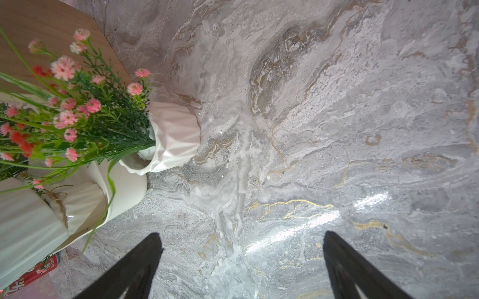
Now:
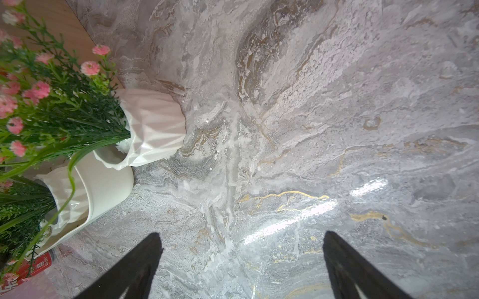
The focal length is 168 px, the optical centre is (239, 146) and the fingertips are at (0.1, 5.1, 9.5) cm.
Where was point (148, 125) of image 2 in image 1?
[170, 135]
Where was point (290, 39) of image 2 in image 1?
[300, 63]
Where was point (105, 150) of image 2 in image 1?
[128, 157]
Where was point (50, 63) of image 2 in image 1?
[101, 83]
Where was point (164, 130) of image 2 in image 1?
[183, 140]
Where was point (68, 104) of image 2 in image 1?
[109, 117]
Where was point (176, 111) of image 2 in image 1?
[193, 122]
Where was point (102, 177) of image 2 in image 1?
[120, 182]
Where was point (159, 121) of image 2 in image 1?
[179, 131]
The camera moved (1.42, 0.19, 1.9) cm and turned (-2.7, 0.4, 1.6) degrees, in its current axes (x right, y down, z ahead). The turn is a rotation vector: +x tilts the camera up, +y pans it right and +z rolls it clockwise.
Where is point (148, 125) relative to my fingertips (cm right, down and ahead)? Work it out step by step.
Match in image 1: (170, 135)
Lens distortion: small
Without the rotation = (170, 135) rotated by (2.7, -0.4, -1.6) degrees = (168, 129)
Parallax in x = 168 - 148 = 20 px
Pixels from centre = 168 - 239 = -71 px
Depth = (focal length * move right - pixels from centre * move ahead) / parallax = (168 * 1.42 - (-71) * 1.9) / 20 = (238.56 - (-134.9)) / 20 = 373.46 / 20 = 18.7 cm
Right of the camera ≈ -10.2 cm
Down from the camera ≈ -2.2 cm
From the fingertips = (right, down, depth) - fingertips = (-10.2, -2.2, 18.7) - (0.1, 5.1, 9.5) = (-10.3, -7.3, 9.2) cm
Between the fingers? no
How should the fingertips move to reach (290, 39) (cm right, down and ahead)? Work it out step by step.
Match in image 1: (300, 63)
Lens distortion: small
Without the rotation = (300, 63) rotated by (2.7, -0.4, -1.6) degrees = (298, 51)
Parallax in y = 51 - 39 = 12 px
Pixels from centre = 51 - 146 = -95 px
Depth = (focal length * move down - pixels from centre * move ahead) / parallax = (168 * 0.19 - (-95) * 1.9) / 12 = (31.92 - (-180.5)) / 12 = 212.42 / 12 = 17.7 cm
Right of the camera ≈ 5.4 cm
Down from the camera ≈ -10.5 cm
From the fingertips = (right, down, depth) - fingertips = (5.4, -10.5, 17.7) - (0.1, 5.1, 9.5) = (5.3, -15.6, 8.2) cm
Between the fingers? no
